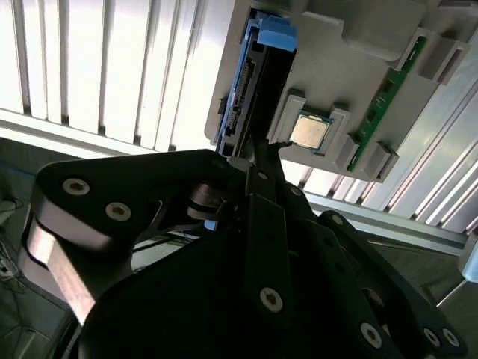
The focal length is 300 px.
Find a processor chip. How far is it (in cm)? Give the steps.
Location: (306, 131)
Edge pixels: (301, 146), (317, 116)
Apparent span = √((317 − 301)² + (146 − 116)²) = 34 px
Real span ≈ 3.4 cm
Depth = focal length × real span ÷ apparent span = 300 × 3.4 ÷ 34 = 30.0 cm
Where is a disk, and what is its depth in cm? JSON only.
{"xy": [258, 83], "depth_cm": 14.2}
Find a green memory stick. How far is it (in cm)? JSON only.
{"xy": [388, 83], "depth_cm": 27.0}
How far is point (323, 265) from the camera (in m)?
0.081
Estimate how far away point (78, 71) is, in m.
0.291
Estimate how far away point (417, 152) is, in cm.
32.7
